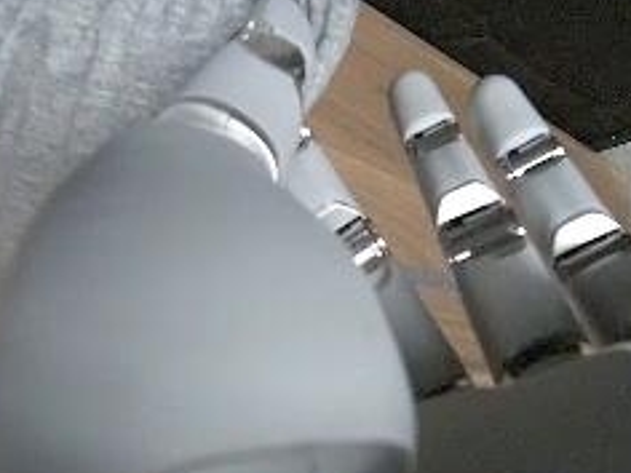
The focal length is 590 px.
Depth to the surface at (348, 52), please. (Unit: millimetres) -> about 607 mm
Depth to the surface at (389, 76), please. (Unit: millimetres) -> about 644 mm
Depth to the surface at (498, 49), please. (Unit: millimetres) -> about 686 mm
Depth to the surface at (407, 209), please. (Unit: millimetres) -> about 617 mm
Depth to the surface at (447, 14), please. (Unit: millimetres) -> about 638 mm
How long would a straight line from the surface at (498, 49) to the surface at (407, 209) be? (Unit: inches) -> about 8.3 in
